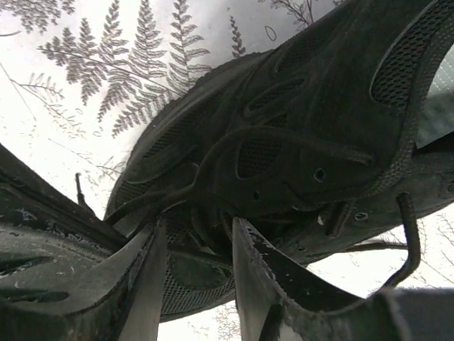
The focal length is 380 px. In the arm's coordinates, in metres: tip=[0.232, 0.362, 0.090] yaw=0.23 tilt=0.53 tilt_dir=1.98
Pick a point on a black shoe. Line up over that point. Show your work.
Black shoe: at (303, 144)
Going straight down, the gripper lands at: (202, 211)
Error right in the image ≈ 0.037 m
Error up in the image ≈ 0.035 m
Image right, in the arm's axes = (cos(yaw), sin(yaw)) = (cos(0.23), sin(0.23)) = (0.974, 0.228)
Image up, in the arm's axes = (-sin(yaw), cos(yaw)) = (-0.228, 0.974)
Move = error right · image right + error up · image up = 0.037 · (0.974, 0.228) + 0.035 · (-0.228, 0.974) = (0.028, 0.043) m
Target = tip + move = (0.232, 0.362) + (0.028, 0.043) = (0.260, 0.405) m
Distance to move = √(0.028² + 0.043²) = 0.051 m
Lined up before the move (within 0.02 m)? 0.051 ≥ 0.02, so no
